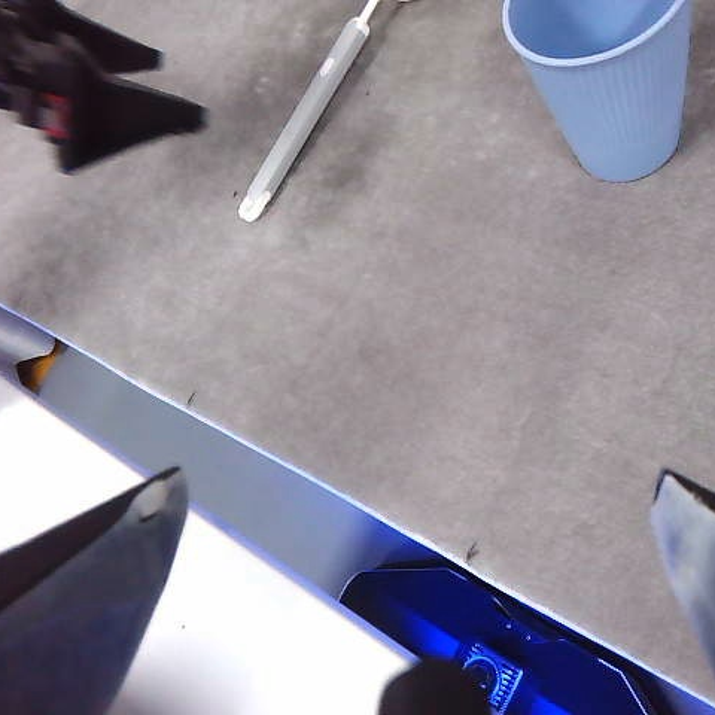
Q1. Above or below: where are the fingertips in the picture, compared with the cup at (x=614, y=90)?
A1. Below.

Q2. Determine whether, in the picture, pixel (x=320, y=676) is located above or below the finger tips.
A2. Below.

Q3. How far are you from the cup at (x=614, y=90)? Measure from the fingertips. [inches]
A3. 9.1 in.

